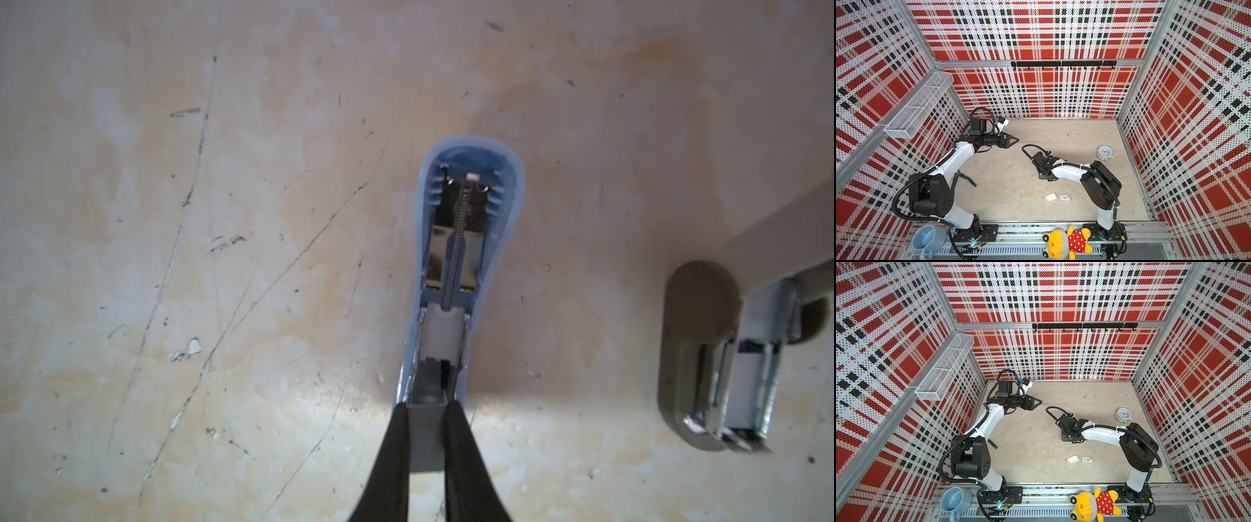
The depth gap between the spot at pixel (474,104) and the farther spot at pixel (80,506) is 23 millimetres.
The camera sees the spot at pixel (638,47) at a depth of 106 millimetres.
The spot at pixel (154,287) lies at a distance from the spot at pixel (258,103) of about 85 millimetres.
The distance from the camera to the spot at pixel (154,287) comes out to 124 millimetres.
